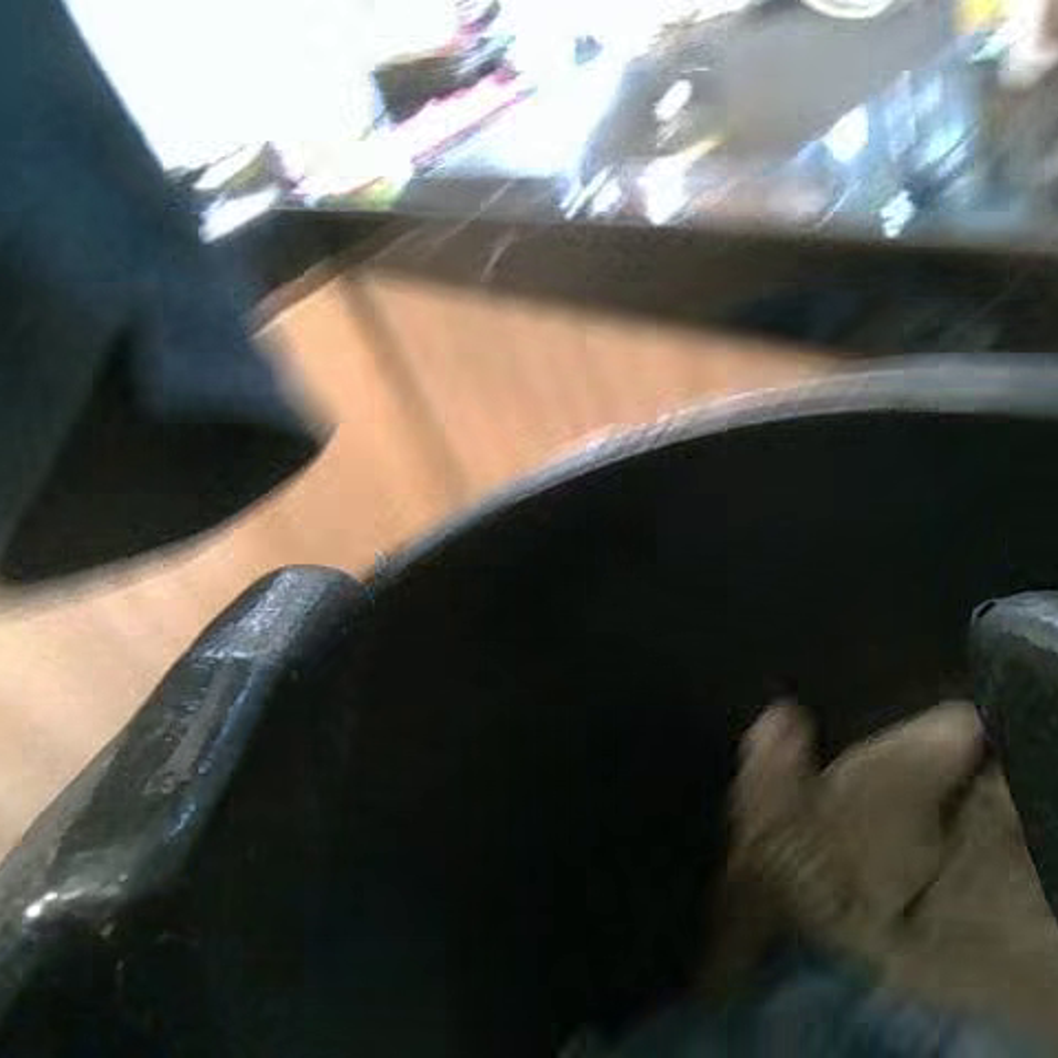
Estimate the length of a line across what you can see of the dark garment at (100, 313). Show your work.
True span ≈ 9.7 cm
Opposite edges: (100, 73), (100, 560)
Apparent span = 560 - 73 = 487 px
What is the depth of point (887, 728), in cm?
32.3
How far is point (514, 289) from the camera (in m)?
0.930
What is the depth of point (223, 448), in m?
0.189
